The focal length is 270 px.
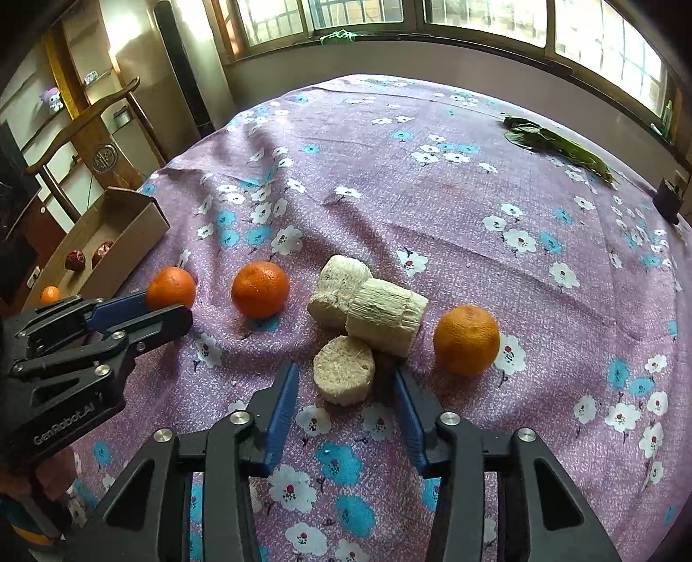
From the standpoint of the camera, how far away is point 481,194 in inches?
7.53

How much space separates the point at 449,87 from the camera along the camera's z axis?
391 mm

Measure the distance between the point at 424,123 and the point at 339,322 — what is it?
0.31 meters

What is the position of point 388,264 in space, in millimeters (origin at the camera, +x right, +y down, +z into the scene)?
(27, -20, 153)

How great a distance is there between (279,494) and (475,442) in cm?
9.2

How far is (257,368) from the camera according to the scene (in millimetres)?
135

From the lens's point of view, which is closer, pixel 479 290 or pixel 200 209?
pixel 479 290

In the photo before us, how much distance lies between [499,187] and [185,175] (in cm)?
36.8

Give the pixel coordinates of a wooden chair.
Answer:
(86, 113)

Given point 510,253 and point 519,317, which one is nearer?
point 519,317

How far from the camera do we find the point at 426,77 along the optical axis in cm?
82.3

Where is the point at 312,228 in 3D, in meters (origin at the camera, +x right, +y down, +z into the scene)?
(-0.020, -0.047, 0.174)

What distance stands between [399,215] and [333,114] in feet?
0.88

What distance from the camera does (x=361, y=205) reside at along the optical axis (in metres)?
0.19

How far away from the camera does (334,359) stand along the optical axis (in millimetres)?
117

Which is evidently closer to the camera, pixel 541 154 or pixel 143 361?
pixel 143 361

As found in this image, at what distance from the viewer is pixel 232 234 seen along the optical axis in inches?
7.70

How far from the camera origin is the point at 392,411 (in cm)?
11.8
